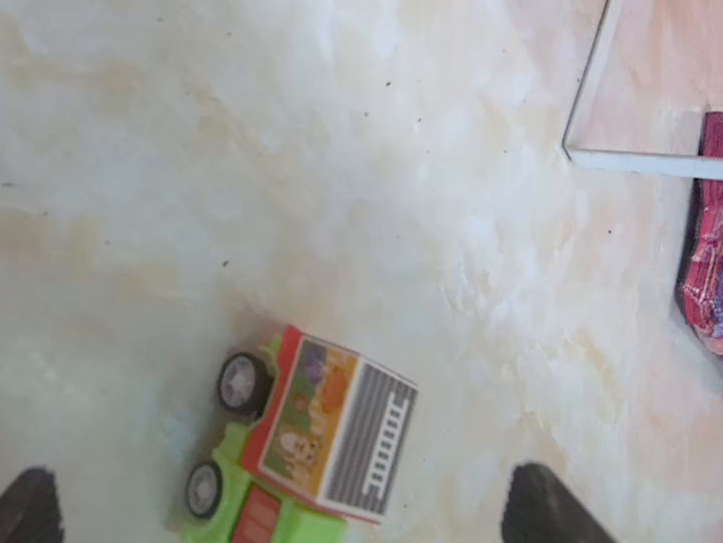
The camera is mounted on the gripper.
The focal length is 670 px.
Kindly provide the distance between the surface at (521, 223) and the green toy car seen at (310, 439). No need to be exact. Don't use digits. one hundred fifty-five millimetres
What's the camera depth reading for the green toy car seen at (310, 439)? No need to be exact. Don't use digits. one hundred fifty-one millimetres
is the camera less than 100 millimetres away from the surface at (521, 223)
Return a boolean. false
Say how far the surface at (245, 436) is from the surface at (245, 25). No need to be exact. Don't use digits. ninety millimetres
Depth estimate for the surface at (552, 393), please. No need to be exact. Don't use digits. three hundred fourteen millimetres
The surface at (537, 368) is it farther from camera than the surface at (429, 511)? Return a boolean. true
